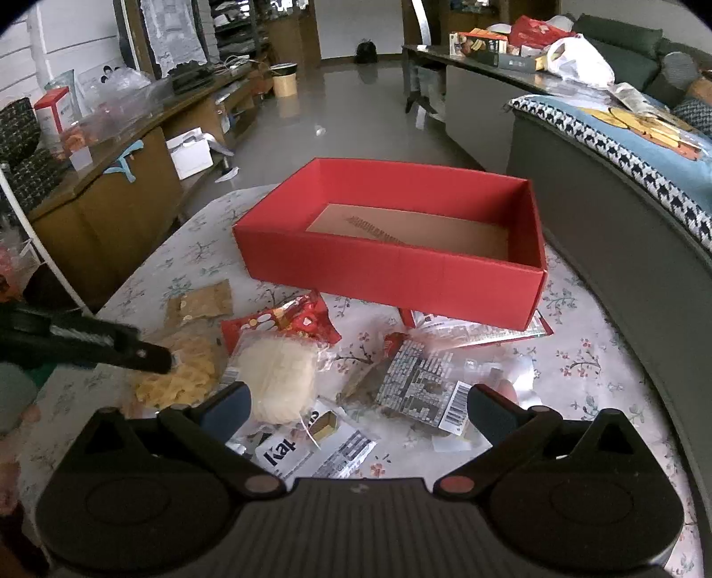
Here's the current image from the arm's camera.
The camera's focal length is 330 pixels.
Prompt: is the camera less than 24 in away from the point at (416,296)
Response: yes

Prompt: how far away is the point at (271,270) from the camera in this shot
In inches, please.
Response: about 13.1 in

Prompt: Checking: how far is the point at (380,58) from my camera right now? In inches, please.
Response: about 137.5 in

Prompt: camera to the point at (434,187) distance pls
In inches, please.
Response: about 15.3 in

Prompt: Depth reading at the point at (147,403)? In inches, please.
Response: about 8.8 in

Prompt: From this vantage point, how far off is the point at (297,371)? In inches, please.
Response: about 8.3 in

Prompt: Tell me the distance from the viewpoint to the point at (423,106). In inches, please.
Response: about 51.7 in

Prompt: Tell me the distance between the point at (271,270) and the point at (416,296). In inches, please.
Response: about 5.9 in

